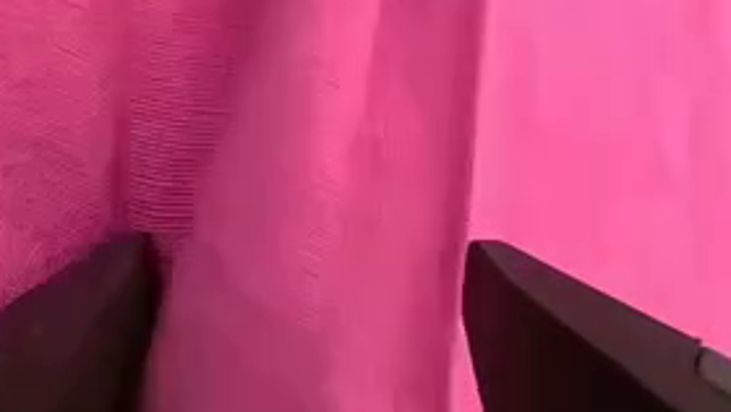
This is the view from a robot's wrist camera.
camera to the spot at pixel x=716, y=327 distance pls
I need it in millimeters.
181
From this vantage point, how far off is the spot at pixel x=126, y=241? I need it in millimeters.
99
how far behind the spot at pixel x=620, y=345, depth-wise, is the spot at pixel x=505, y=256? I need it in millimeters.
23
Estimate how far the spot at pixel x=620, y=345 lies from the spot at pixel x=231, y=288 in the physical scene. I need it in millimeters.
48
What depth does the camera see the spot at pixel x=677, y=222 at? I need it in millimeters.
178
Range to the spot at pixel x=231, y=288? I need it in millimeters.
108
